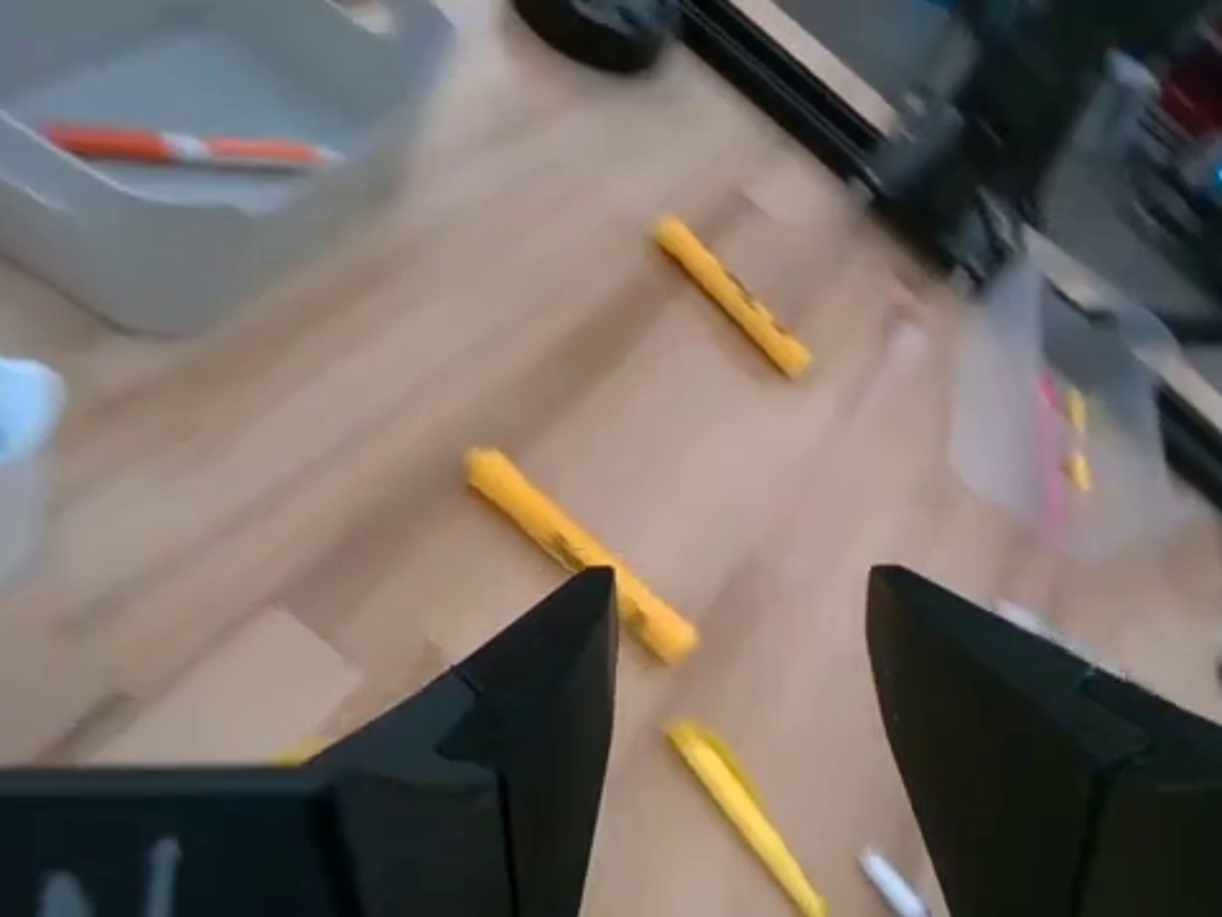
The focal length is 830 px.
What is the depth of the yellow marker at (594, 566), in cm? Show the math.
Physical span ≈ 12.4 cm
Edges: (469, 452), (688, 653)
Apparent span = sqrt((688 - 469)^2 + (653 - 452)^2) = 297 px
Depth = focal length * physical span / apparent span = 830 * 12.4 / 297 = 34.7 cm
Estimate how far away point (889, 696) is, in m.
0.097
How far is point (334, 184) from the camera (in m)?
0.348
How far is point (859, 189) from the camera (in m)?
0.655
